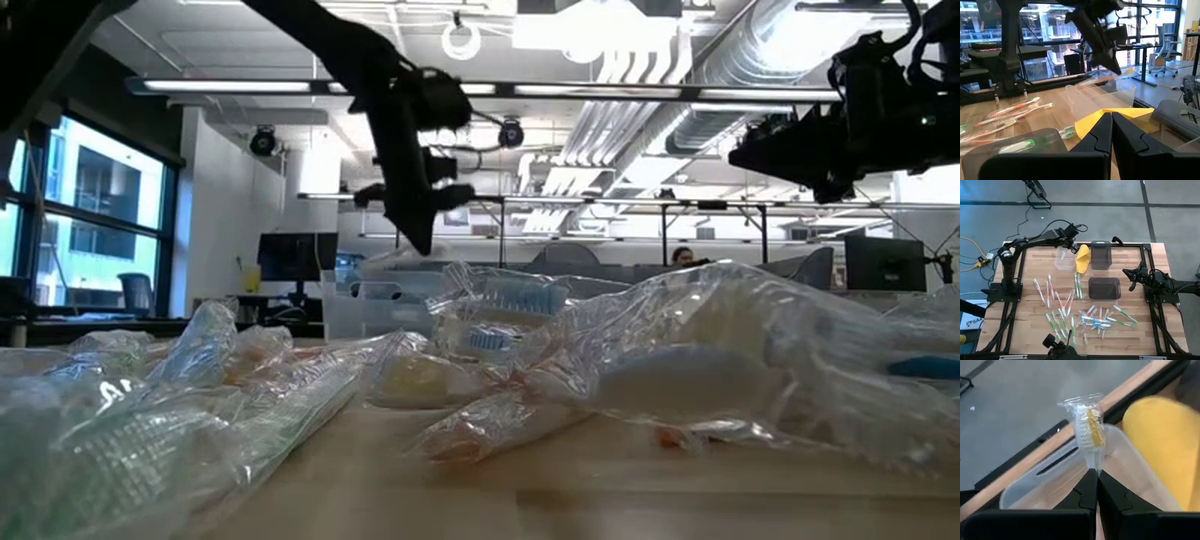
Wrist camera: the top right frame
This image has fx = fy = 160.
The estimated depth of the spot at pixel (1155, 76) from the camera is 377.4cm.
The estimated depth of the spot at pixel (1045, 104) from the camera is 58.3cm.
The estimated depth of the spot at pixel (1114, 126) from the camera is 8.3cm.
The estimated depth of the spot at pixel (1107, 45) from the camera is 43.0cm.
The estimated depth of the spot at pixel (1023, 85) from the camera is 75.2cm.
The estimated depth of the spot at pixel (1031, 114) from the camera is 54.6cm.
